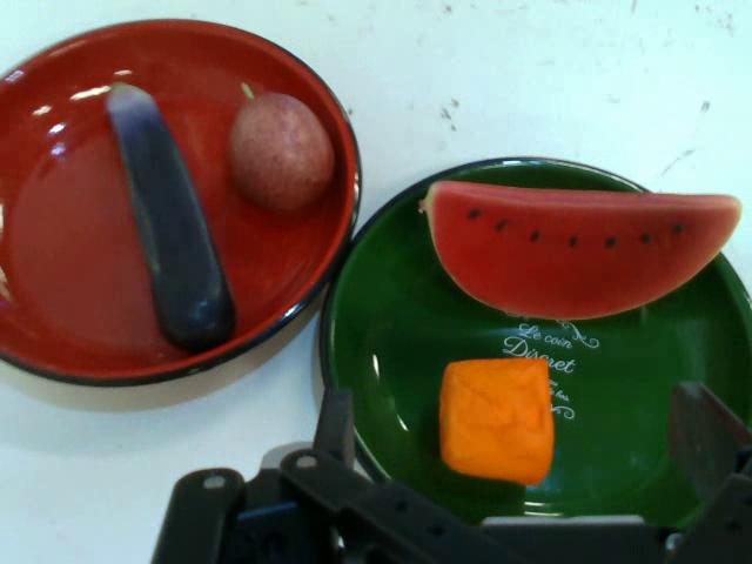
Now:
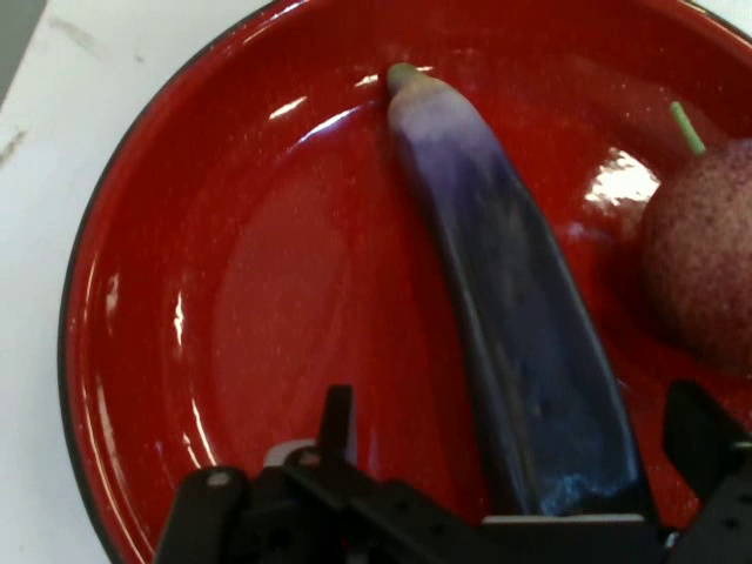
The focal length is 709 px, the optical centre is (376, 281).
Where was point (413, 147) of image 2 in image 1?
[113, 117]
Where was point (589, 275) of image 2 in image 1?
[222, 180]
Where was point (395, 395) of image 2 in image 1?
[113, 248]
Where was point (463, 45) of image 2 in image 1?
[154, 70]
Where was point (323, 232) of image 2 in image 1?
[75, 172]
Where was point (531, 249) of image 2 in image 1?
[164, 155]
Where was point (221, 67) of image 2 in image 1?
[9, 87]
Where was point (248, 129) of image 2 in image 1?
[30, 122]
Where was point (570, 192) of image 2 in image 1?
[215, 141]
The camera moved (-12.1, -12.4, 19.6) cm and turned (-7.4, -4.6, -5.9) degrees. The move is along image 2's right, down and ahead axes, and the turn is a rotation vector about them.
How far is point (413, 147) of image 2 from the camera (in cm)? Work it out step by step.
Match in image 1: (113, 117)
Lens distortion: small
With the camera's turn undone = (113, 117) rotated by (7.4, 4.6, 5.9) degrees = (190, -1)
Shift in x = 190 - 413 = -223 px
Pixels from centre = 190 - 376 = -186 px
Depth = (focal length * move right - pixels from centre * move ahead) / shift = (709 * (-12.1) - (-186) * 19.6) / (-223) = (-8578.9 - (-3645.6)) / (-223) = -4933.3 / (-223) = 22.1 cm
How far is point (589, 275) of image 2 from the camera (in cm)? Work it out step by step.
Match in image 1: (222, 180)
Lens distortion: small
With the camera's turn undone = (222, 180) rotated by (7.4, 4.6, 5.9) degrees = (293, 74)
Shift in x = 293 - 589 = -296 px
Pixels from centre = 293 - 376 = -83 px
Depth = (focal length * move right - pixels from centre * move ahead) / shift = (709 * (-12.1) - (-83) * 19.6) / (-296) = (-8578.9 - (-1626.8)) / (-296) = -6952.1 / (-296) = 23.5 cm
